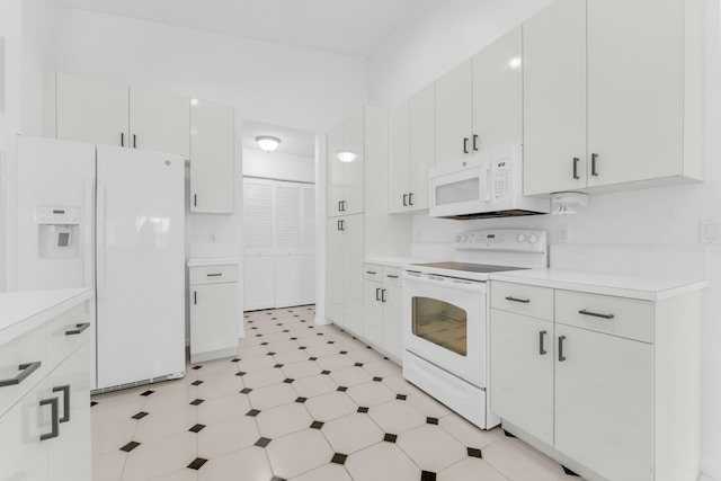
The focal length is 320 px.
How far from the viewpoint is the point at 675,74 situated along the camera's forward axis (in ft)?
4.48

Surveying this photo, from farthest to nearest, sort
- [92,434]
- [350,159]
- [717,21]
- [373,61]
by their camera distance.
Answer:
[373,61] → [350,159] → [92,434] → [717,21]

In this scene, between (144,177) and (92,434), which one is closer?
(92,434)

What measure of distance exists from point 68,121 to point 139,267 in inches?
57.6

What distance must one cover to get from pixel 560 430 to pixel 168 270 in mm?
2741

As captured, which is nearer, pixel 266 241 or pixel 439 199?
pixel 439 199

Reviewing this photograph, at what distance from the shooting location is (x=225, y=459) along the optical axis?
1.68 m

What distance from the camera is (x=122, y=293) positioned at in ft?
7.68

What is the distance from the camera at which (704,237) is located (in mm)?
1503

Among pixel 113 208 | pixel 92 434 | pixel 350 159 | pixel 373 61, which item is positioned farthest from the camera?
pixel 373 61

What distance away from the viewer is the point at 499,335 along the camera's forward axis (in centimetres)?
183

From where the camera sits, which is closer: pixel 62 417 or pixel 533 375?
pixel 62 417

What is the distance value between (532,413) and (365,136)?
8.91ft

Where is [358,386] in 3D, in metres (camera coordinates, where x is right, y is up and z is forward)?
(-0.01, -1.14, 2.48)

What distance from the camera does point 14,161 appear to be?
2195 mm

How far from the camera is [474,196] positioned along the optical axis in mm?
2256

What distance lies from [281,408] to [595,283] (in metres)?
2.01

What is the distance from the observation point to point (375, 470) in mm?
1600

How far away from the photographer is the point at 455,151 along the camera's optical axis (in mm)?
2469

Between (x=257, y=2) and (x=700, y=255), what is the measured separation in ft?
13.2

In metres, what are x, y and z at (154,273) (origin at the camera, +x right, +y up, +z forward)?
(-1.58, -0.25, 2.45)

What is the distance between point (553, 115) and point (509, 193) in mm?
484

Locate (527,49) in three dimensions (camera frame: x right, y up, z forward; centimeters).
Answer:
(101, 116, 192)
